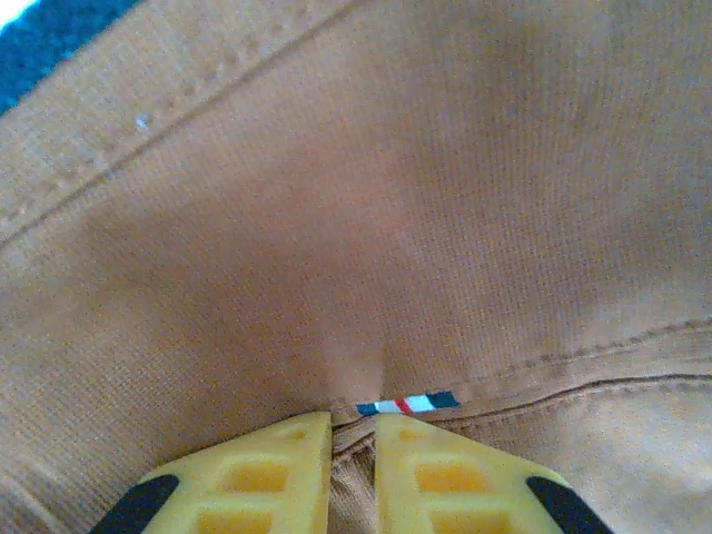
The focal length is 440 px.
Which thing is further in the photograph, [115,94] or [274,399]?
[274,399]

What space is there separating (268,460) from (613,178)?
0.078 meters

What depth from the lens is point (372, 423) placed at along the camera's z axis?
0.086 m

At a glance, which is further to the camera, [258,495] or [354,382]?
[354,382]

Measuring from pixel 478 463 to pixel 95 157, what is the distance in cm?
7.4

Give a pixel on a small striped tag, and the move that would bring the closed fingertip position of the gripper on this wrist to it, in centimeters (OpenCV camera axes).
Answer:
[406,405], offset (1.1, -0.7, -0.6)

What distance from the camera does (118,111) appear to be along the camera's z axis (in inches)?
2.42

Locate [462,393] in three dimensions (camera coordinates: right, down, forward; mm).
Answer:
(23, 25, 88)

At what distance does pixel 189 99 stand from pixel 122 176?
15 mm

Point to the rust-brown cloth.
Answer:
[389, 223]

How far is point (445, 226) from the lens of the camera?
7.7cm

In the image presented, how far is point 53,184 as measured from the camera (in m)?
0.064

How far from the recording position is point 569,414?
94 millimetres

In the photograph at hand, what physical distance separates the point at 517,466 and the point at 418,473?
1.5 centimetres

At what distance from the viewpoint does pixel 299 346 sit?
3.39 inches

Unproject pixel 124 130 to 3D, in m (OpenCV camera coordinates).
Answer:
(-0.032, -0.020, 0.062)

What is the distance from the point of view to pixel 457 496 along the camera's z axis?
0.195 ft

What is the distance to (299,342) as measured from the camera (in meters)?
0.086
